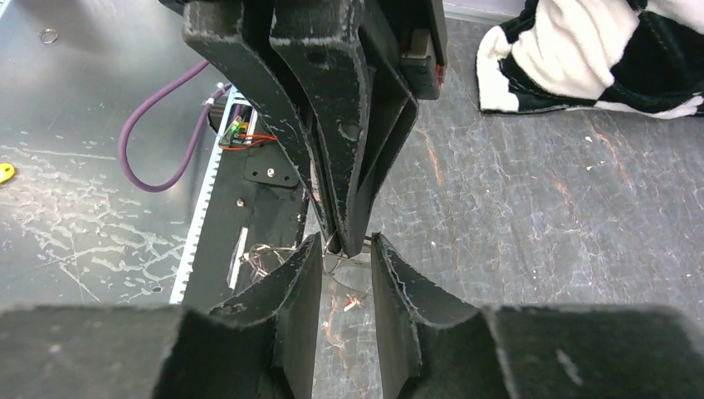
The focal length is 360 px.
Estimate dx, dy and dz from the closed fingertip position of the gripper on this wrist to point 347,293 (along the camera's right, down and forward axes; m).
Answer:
(-0.002, 0.091, 0.268)

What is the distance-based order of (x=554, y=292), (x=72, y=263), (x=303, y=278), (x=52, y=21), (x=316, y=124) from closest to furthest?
(x=303, y=278) < (x=316, y=124) < (x=72, y=263) < (x=554, y=292) < (x=52, y=21)

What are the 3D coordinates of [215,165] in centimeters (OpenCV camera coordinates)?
(-17.1, -4.5, 45.3)

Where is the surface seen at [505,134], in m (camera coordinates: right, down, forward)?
(0.219, -0.094, 0.504)

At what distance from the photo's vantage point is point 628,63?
0.432 meters

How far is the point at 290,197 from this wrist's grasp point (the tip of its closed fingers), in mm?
307

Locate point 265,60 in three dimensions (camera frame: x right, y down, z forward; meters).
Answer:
(-0.023, -0.039, 0.098)

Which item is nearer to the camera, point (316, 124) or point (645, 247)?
point (316, 124)

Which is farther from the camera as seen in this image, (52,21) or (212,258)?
(52,21)

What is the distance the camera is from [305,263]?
0.351 feet

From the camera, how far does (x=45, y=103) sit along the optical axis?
46.2 cm

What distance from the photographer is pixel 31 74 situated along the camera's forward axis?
1.556 ft

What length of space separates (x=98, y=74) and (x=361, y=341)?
48.9 centimetres

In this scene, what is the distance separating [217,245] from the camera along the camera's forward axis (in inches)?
16.53

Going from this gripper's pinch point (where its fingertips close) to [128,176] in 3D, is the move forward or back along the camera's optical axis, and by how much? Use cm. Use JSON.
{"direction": "forward", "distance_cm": 19.4}

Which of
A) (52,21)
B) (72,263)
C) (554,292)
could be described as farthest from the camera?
(52,21)

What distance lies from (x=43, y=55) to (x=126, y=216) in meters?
0.272

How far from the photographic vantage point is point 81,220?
16.43 inches

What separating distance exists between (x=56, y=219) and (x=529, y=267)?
57.0 cm

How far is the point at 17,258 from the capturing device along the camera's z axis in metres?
0.398

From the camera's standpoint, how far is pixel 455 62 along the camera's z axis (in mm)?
538

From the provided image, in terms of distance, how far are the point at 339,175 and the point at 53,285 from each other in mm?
424

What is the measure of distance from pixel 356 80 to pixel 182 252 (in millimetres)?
386

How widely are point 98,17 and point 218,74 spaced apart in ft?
0.658

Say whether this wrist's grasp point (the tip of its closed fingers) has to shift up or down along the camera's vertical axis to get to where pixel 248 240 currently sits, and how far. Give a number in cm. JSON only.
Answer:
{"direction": "down", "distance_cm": 3.0}

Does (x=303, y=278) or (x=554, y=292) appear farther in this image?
(x=554, y=292)

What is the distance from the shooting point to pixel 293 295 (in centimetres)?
8.4
